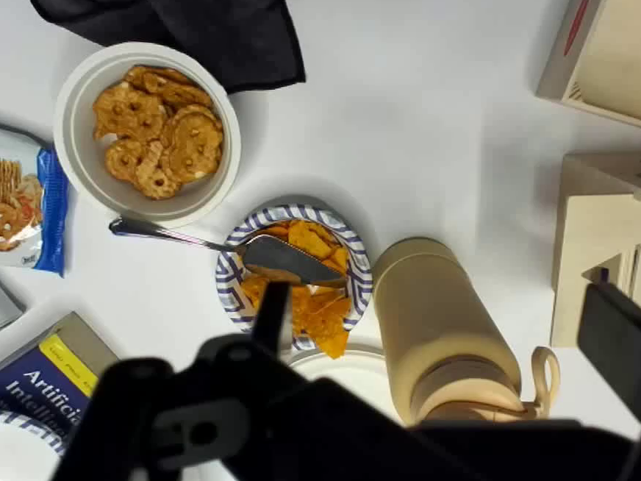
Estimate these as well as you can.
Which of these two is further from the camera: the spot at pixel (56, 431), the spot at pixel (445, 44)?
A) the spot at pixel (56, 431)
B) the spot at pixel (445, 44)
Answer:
A)
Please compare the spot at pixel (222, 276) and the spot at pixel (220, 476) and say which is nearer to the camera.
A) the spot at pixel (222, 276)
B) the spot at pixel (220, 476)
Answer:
A)
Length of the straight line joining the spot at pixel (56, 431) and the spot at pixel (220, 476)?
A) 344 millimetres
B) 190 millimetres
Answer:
B)
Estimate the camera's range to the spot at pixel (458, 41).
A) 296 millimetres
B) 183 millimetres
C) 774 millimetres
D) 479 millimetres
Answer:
D)
